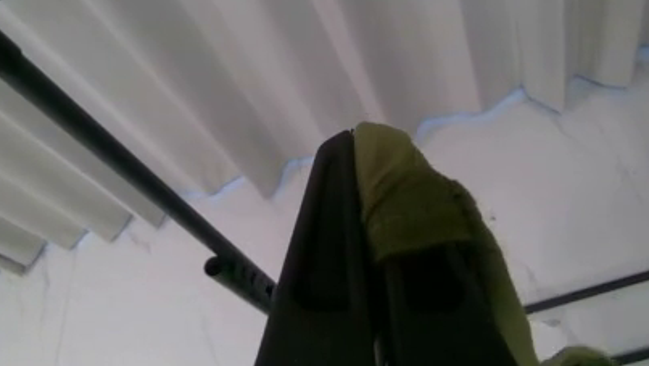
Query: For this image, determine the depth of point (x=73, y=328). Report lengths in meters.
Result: 1.56 meters
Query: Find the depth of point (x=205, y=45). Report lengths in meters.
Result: 1.17 meters
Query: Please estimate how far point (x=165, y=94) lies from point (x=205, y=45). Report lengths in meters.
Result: 0.16 meters
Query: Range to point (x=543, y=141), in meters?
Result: 1.36 meters
